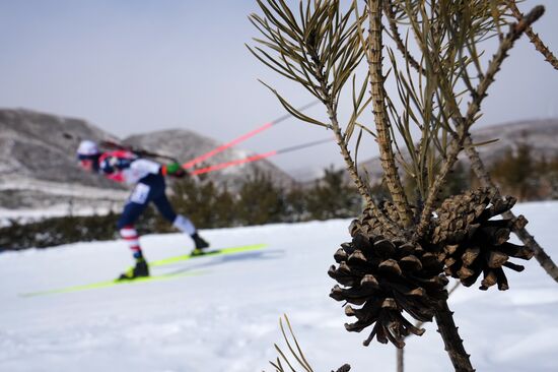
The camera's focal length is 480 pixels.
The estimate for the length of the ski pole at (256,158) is 1.26 meters.
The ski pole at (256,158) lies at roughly 4.12 meters from the camera.
